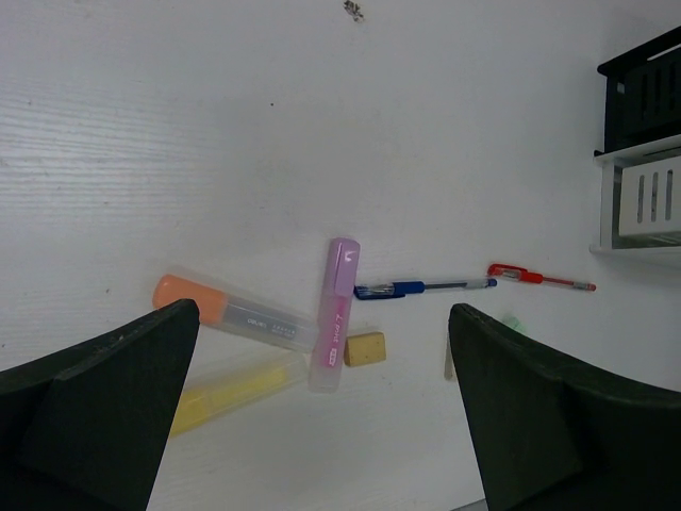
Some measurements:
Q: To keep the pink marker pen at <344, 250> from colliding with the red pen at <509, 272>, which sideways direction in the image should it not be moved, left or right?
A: Right
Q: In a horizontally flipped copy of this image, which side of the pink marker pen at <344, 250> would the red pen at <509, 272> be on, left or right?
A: Left
